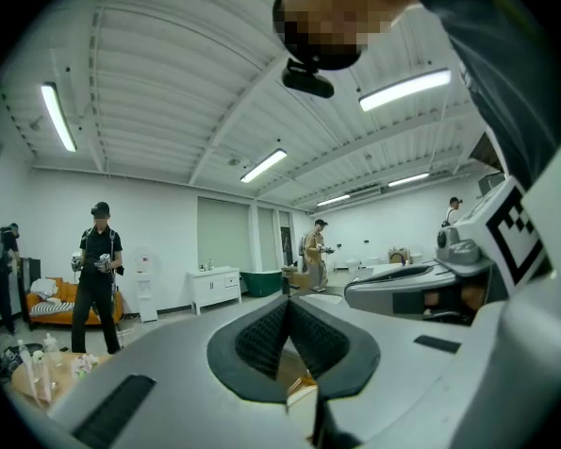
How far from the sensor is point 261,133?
1999mm

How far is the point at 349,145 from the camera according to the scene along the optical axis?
7.600 ft

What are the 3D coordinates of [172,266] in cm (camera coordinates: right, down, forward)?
(-217.1, 82.3, 241.5)

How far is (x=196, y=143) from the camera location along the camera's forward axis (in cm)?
191.5

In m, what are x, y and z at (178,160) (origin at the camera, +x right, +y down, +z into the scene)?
(-1.941, -1.217, 2.288)

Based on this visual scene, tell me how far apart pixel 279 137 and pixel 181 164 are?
1964 millimetres

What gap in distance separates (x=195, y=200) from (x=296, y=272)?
3120mm

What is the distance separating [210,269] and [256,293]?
47.78 inches

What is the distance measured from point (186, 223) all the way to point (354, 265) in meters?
5.283

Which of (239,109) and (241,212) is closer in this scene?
(239,109)

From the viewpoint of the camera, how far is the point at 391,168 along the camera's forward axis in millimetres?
3065

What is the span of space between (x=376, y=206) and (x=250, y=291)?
16.570 feet

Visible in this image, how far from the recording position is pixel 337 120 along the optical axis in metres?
1.786

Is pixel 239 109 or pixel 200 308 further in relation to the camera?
pixel 200 308

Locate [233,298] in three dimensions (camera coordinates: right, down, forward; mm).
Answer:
(-1017, 1576, 2769)

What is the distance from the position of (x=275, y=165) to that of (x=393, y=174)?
307.9 centimetres

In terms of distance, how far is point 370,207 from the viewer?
15.644 feet

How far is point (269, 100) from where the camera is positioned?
1.445 meters

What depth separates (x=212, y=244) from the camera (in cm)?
323.5

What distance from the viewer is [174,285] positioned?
2.364 metres

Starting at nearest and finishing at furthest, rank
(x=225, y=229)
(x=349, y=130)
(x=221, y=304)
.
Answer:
(x=349, y=130) → (x=221, y=304) → (x=225, y=229)

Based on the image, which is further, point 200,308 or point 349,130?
point 200,308

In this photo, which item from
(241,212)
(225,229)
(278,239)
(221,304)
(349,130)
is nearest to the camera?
(349,130)
